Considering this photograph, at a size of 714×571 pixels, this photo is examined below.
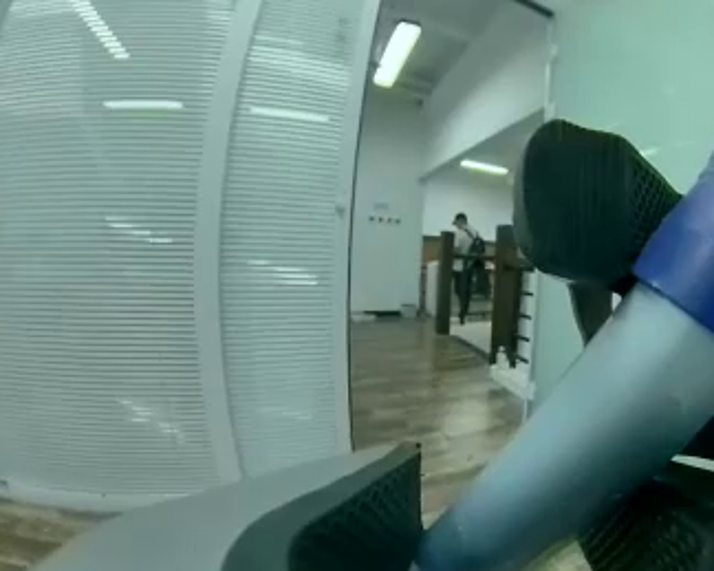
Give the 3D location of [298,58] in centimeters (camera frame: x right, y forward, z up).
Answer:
(-28.2, 121.0, 86.0)

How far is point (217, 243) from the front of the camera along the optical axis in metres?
1.258

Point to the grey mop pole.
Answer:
(552, 431)

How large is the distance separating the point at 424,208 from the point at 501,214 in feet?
4.518

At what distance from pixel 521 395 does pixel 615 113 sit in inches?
80.82

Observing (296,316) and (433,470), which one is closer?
(296,316)

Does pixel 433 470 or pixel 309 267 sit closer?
pixel 309 267

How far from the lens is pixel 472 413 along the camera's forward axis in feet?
6.884

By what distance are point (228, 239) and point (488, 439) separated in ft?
5.506

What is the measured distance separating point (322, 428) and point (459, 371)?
6.192 feet

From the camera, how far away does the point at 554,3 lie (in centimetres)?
123.0

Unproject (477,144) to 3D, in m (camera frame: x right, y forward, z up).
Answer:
(1.173, 3.177, 1.508)

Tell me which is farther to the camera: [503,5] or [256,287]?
[503,5]

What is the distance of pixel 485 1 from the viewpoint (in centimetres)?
262.2

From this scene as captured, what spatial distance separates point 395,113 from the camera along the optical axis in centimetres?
502.5

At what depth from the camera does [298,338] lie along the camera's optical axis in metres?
1.351

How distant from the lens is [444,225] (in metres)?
5.309

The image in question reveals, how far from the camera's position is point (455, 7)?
2.835 m
